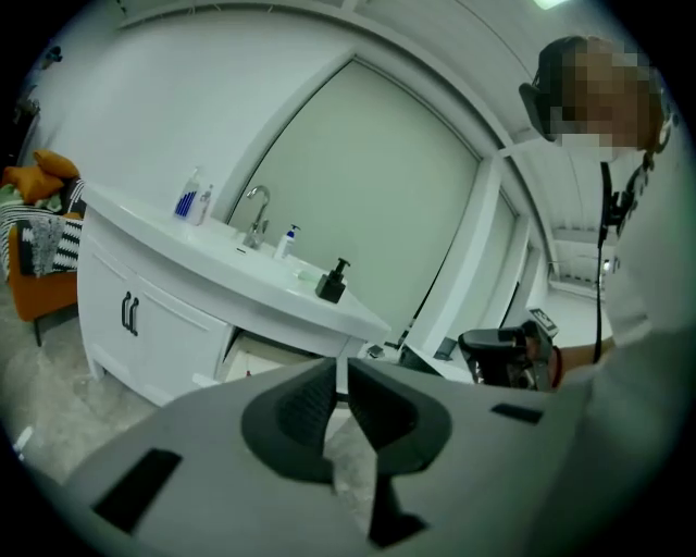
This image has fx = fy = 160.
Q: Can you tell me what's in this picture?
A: A fisheye view past my gripper shows a white vanity with a sink faucet and several bottles on its counter, an orange seat with cushions on the left, and a person in a cap on the right.
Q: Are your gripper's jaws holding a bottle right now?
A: No, there is no bottle between my jaws.
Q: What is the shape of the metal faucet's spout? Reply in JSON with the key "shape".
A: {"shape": "curved arch"}
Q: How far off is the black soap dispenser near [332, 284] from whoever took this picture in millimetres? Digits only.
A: 485
